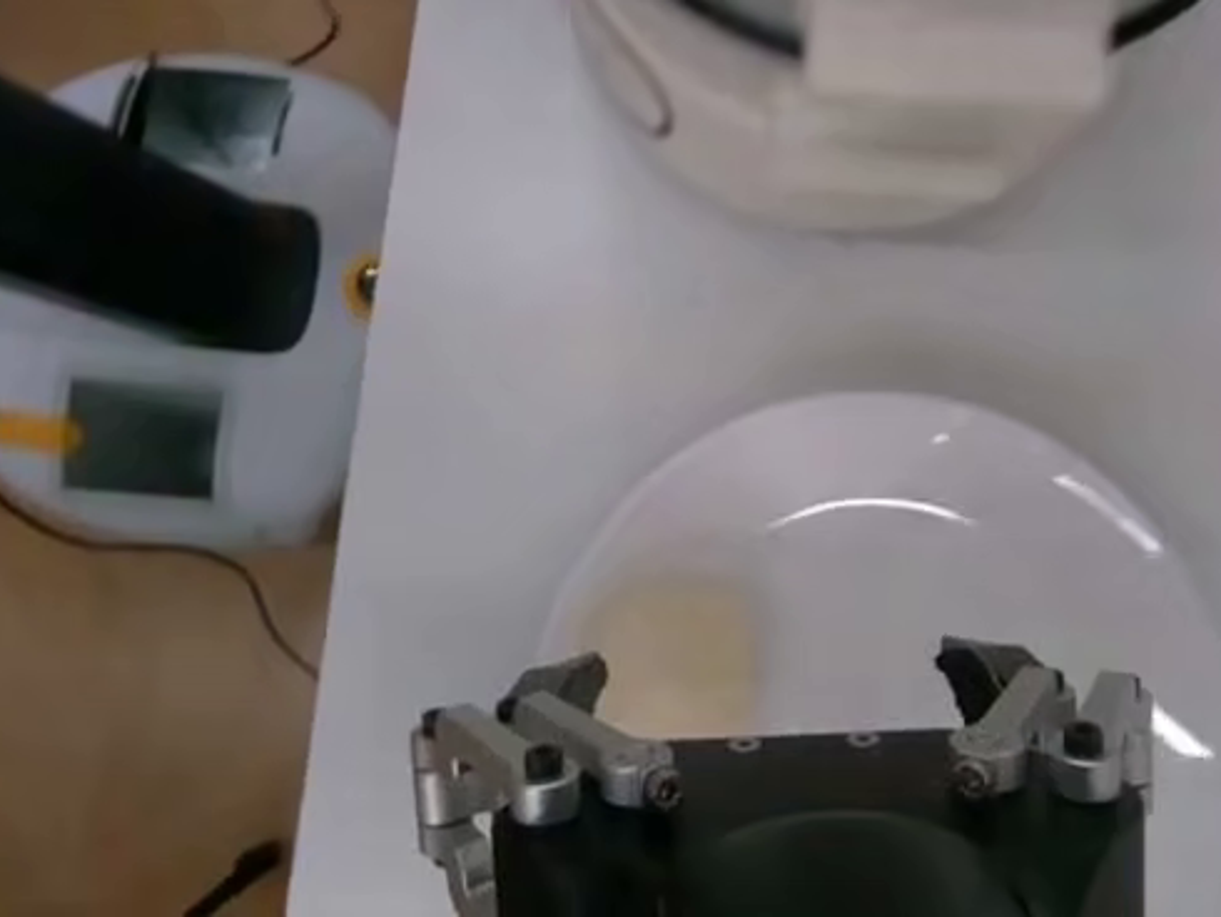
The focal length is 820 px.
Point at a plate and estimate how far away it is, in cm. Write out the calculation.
Position in the image: (1025, 524)
Edges: (592, 543), (1208, 618)
Span in the image = √((1208 - 592)² + (618 - 543)²) = 621 px
Actual span ≈ 29.0 cm
Distance from the camera = focal length × actual span / span in the image = 820 × 29.0 / 621 = 38.3 cm
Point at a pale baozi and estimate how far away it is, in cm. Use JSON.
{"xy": [671, 656], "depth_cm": 35.4}
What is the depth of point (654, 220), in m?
0.41
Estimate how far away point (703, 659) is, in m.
0.36
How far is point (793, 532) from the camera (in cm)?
38.0
